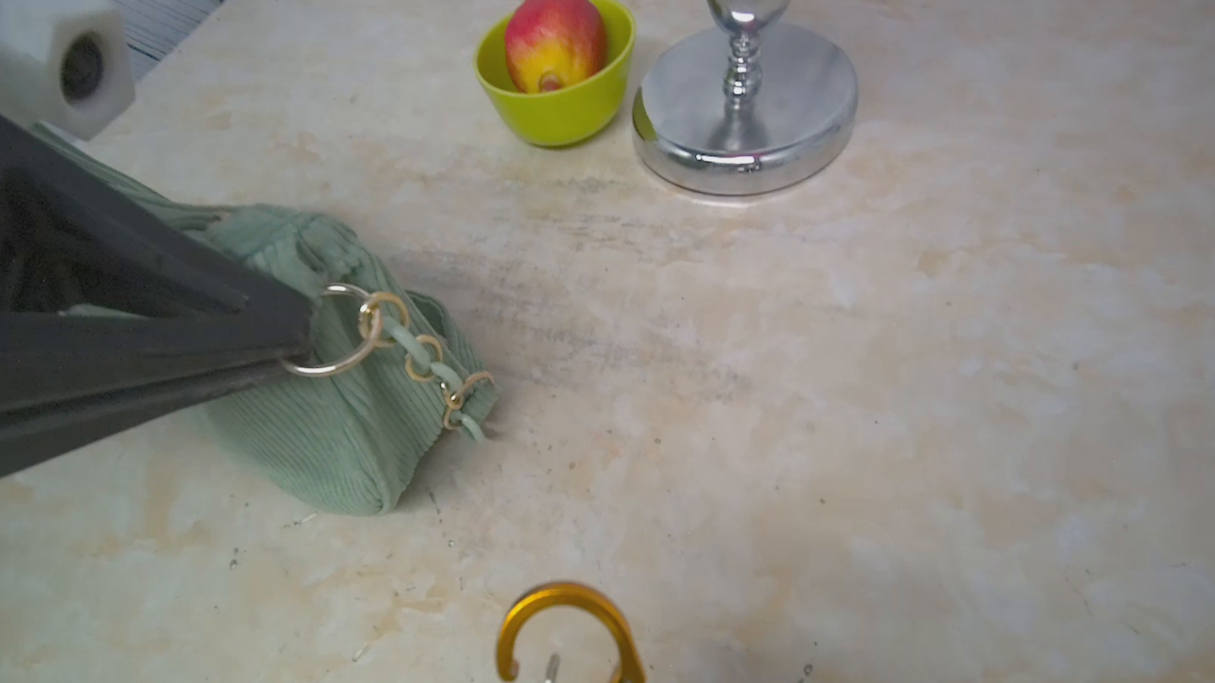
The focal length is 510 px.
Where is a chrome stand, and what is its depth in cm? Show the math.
Position in the image: (725, 137)
Edges: (670, 48), (852, 126)
Apparent size = sqrt((852 - 670)^2 + (126 - 48)^2) = 198 px
True size: about 13.4 cm
Depth = focal length * true size / apparent size = 510 * 13.4 / 198 = 34.5 cm
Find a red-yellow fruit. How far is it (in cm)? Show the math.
Position in the image: (557, 29)
Edges: (506, 52), (601, 21)
Apparent size = sqrt((601 - 506)^2 + (52 - 21)^2) = 100 px
True size: about 6.4 cm
Depth = focal length * true size / apparent size = 510 * 6.4 / 100 = 32.6 cm
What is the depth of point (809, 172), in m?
0.314
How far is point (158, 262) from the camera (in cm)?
12.0
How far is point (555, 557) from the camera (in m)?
0.237
